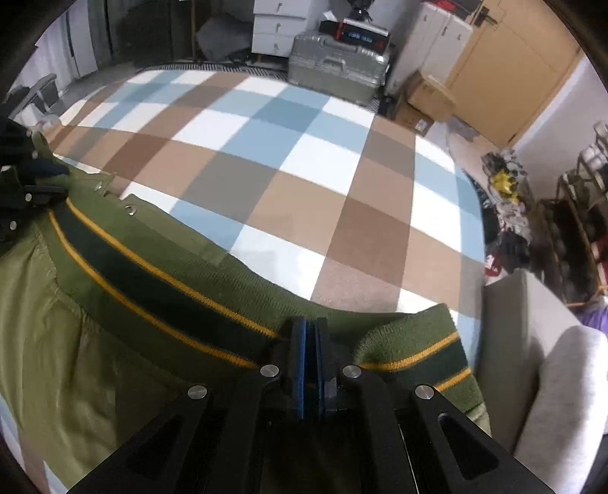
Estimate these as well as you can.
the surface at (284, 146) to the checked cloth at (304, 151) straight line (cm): 2.1
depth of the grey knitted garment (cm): Not in view.
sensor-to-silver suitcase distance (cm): 84.6
